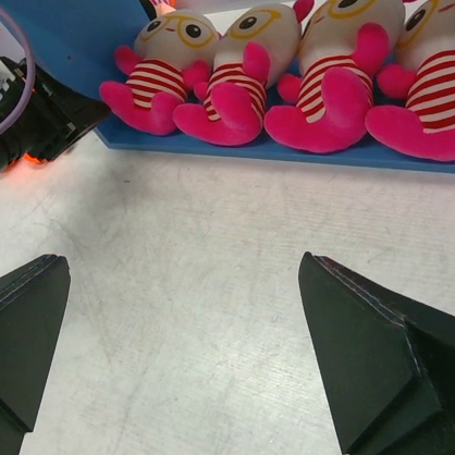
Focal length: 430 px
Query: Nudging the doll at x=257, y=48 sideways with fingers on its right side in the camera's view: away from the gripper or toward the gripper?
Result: toward the gripper
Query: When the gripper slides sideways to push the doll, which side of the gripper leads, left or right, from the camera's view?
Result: right
